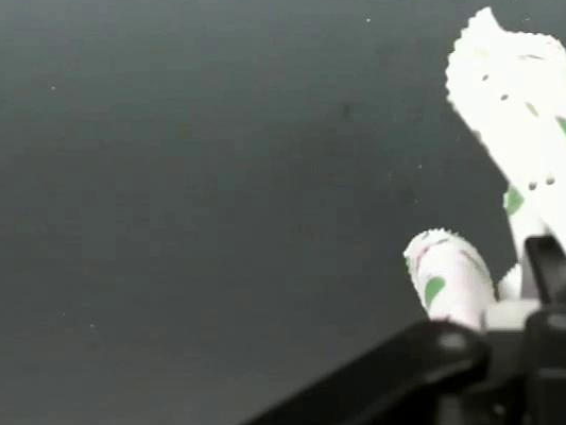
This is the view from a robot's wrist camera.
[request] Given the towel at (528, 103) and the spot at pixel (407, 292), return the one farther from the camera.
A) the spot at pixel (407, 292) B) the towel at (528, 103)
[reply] A)
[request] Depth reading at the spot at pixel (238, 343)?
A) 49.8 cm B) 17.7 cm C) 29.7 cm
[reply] A)
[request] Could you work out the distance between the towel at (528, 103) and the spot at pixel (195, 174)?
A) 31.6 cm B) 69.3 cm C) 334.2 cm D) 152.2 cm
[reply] A)
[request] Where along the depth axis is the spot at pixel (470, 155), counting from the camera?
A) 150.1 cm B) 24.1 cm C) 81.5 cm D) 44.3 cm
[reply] D)
